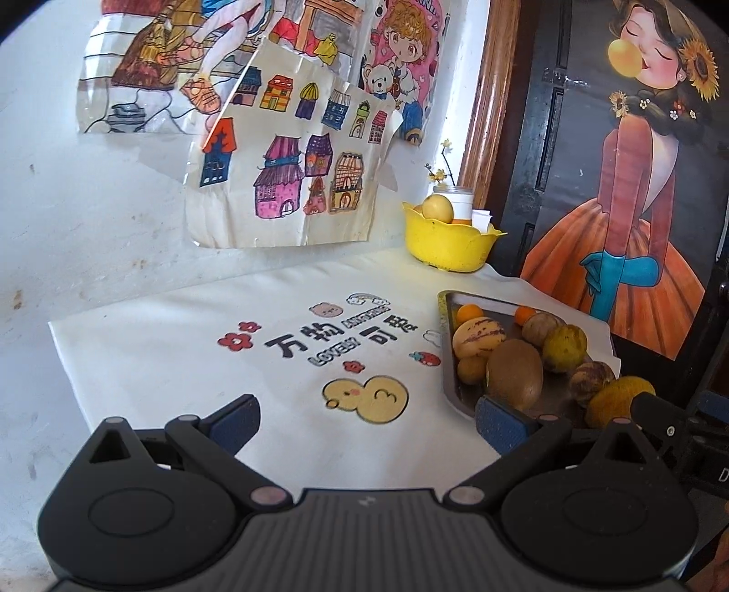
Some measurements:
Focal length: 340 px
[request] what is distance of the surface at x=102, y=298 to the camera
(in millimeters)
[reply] It's 273 mm away.
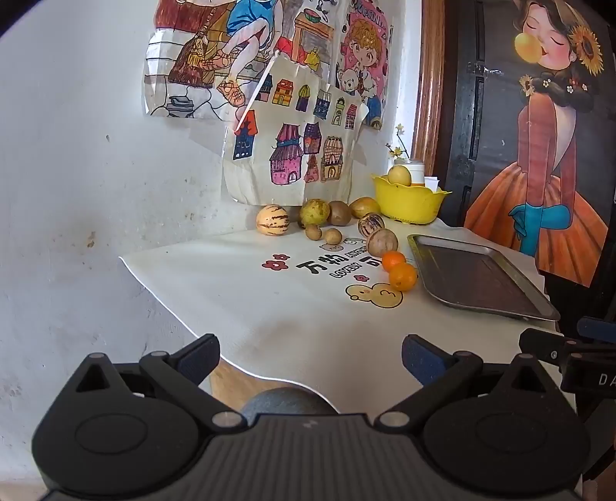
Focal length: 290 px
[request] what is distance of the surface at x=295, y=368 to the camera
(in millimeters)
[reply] It's 188 mm away.
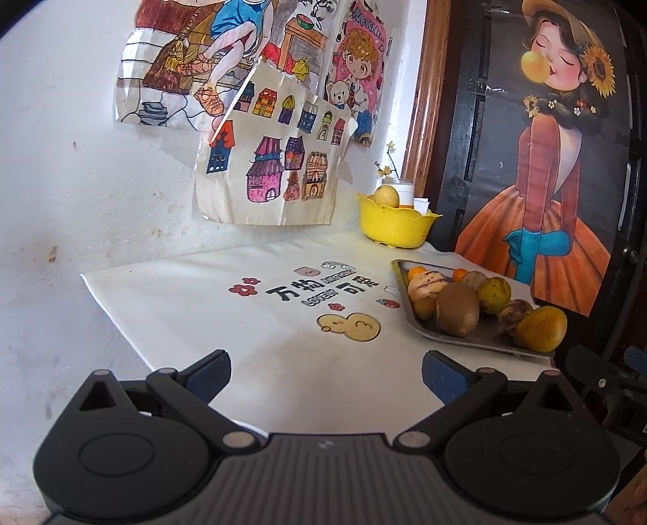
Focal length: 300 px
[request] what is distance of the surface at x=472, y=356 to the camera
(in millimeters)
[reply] It's 275 mm away.
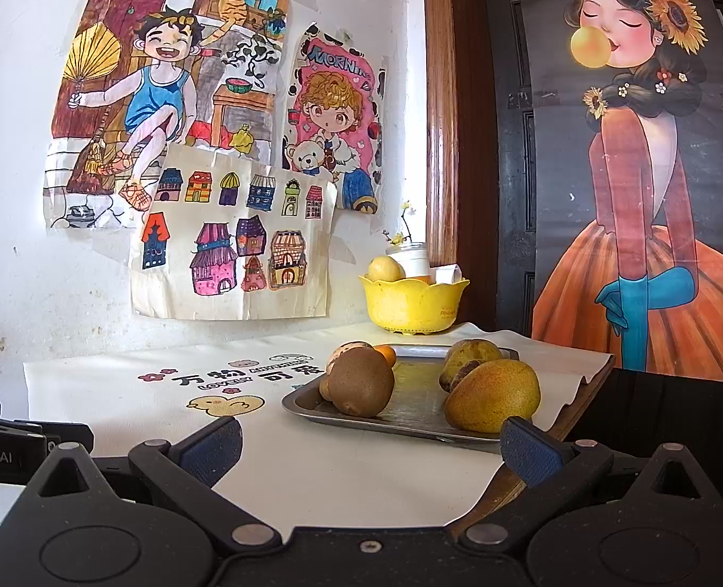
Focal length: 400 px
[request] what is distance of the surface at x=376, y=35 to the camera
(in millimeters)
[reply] It's 816 mm away.
